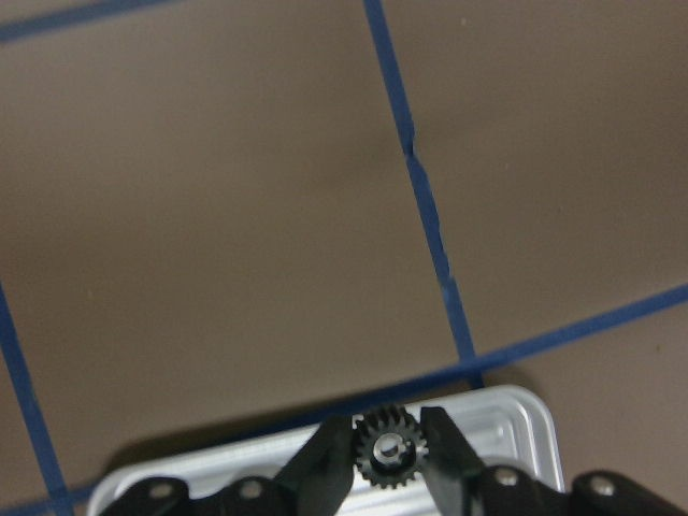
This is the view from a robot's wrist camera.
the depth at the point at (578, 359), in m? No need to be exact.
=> 0.30
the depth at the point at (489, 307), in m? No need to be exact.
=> 0.29
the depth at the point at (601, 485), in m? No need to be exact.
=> 0.10
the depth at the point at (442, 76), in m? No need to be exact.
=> 0.28
